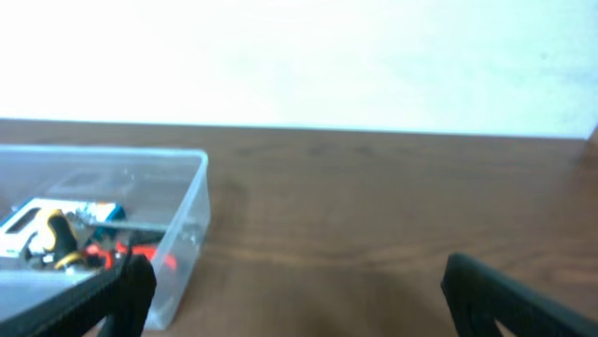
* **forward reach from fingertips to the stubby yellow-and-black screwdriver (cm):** 17
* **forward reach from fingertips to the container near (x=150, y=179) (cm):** 28
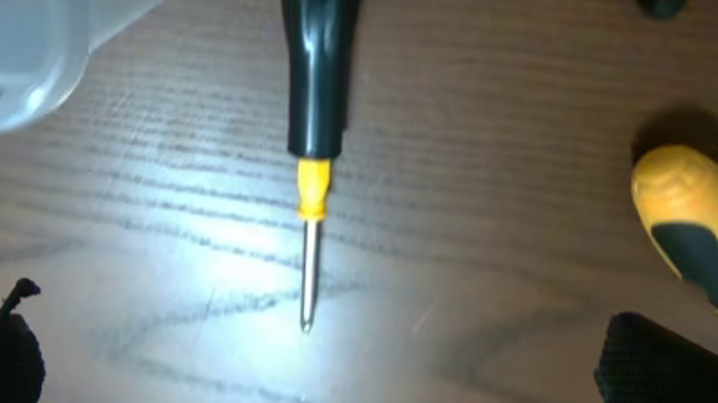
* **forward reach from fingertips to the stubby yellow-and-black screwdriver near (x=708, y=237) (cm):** 8
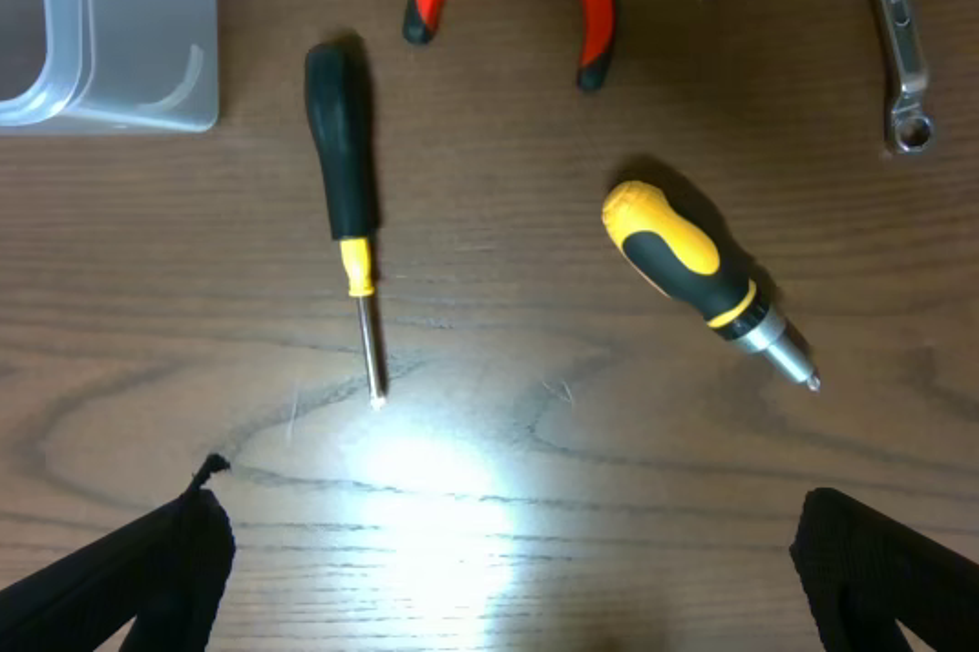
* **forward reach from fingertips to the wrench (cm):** 17
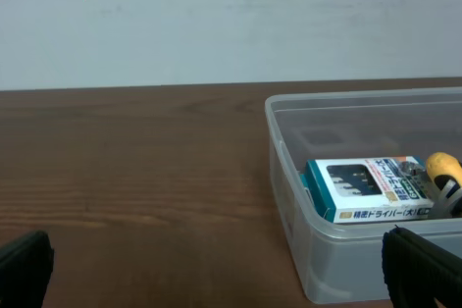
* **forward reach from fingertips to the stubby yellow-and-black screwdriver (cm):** 16
